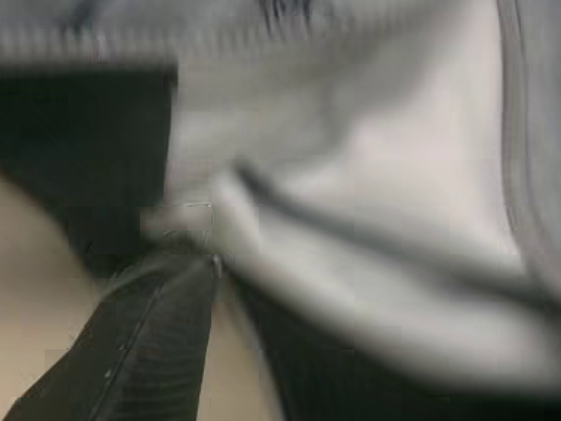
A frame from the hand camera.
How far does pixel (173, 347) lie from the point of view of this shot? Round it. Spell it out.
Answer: three inches
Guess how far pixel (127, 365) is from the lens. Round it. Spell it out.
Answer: three inches
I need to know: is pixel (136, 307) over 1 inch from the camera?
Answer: yep
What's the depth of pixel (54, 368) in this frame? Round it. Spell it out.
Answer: three inches
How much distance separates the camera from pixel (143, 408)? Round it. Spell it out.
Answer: three inches
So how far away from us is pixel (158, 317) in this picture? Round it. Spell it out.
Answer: three inches
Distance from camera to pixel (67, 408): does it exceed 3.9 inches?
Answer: nope
